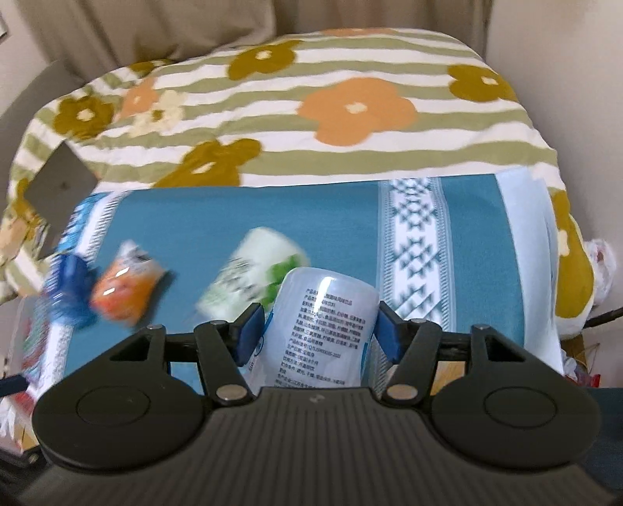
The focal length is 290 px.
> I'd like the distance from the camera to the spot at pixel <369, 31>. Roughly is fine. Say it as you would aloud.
nine hundred eighteen millimetres
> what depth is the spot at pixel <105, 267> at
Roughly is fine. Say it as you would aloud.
three hundred thirty-two millimetres
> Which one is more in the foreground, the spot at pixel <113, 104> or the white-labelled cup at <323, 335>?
the white-labelled cup at <323, 335>
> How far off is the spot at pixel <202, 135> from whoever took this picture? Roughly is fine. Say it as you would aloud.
seven hundred fifty-six millimetres
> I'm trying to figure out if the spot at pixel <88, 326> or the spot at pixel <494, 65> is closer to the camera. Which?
the spot at pixel <88, 326>
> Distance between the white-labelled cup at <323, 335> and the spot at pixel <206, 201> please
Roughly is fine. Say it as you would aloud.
two hundred ninety-two millimetres
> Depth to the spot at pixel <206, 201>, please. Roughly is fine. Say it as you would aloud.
three hundred fifty-four millimetres
